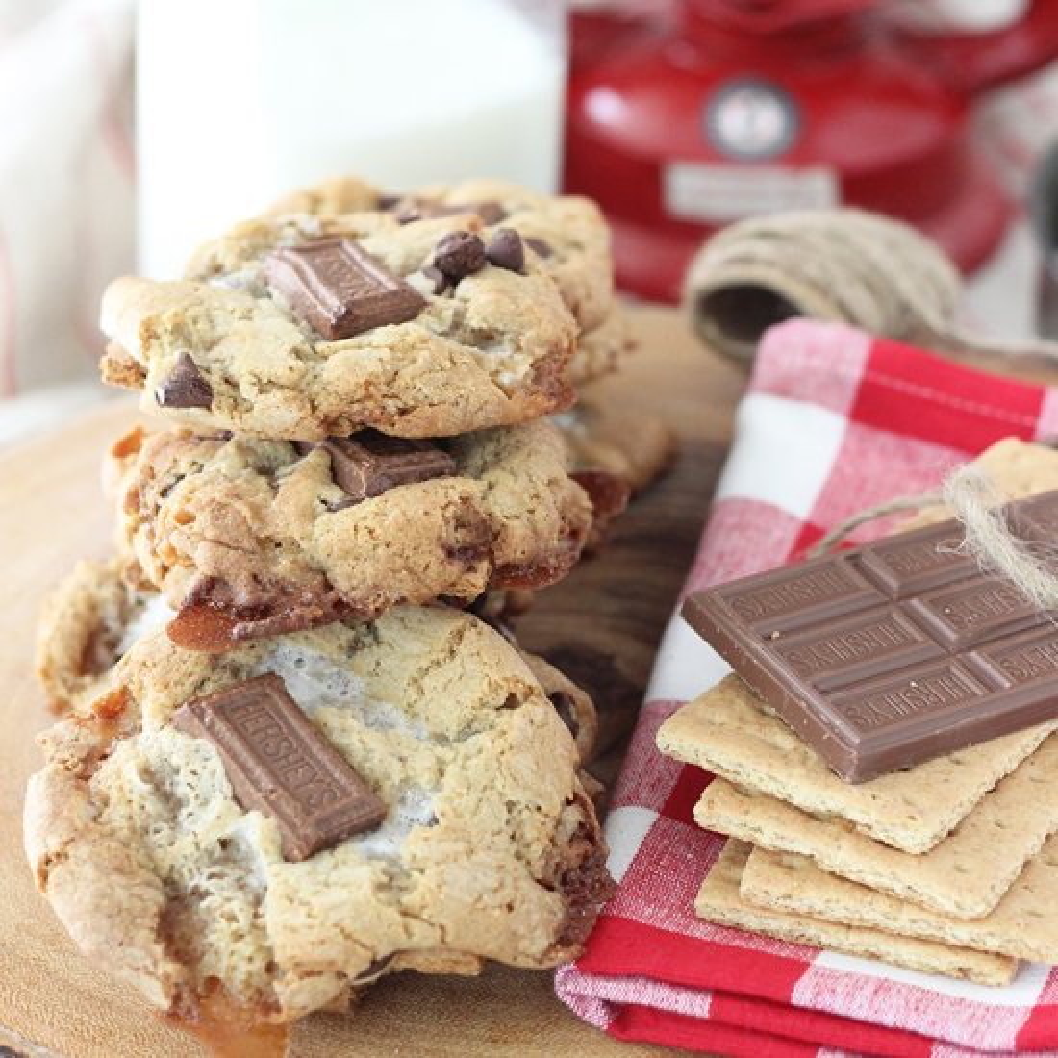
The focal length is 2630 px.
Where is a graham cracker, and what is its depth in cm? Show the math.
Position in the image: (837, 933)
Opposite edges: (703, 887), (1010, 980)
Size in pixels = √((1010 - 703)² + (980 - 887)²) = 321 px
Physical size ≈ 6.0 cm
Distance = focal length × physical size / size in pixels = 2630 × 6.0 / 321 = 49.2 cm
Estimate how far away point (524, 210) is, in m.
0.61
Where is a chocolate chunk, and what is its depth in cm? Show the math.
Position in the image: (283, 764)
Opposite edges: (206, 695), (354, 833)
Size in pixels = √((354 - 206)² + (833 - 695)²) = 202 px
Physical size ≈ 3.7 cm
Distance = focal length × physical size / size in pixels = 2630 × 3.7 / 202 = 48.2 cm
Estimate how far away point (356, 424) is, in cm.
50.4
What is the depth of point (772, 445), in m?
0.64
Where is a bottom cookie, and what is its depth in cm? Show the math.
Position in the image: (262, 814)
Opposite edges: (25, 831), (585, 797)
Size in pixels = √((585 - 25)² + (831 - 797)²) = 561 px
Physical size ≈ 10.4 cm
Distance = focal length × physical size / size in pixels = 2630 × 10.4 / 561 = 48.8 cm
